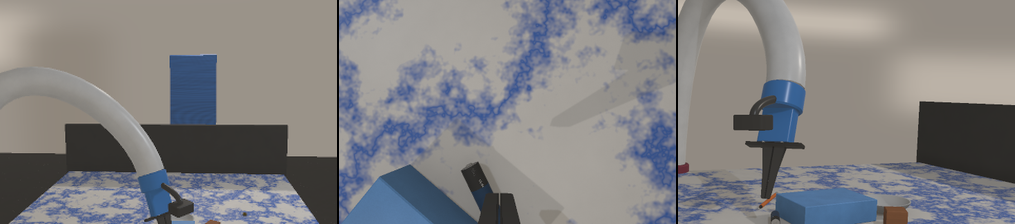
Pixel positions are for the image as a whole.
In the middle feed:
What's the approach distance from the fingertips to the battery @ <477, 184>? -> That'd be 2.5 cm.
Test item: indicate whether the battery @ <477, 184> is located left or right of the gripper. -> I'd say left.
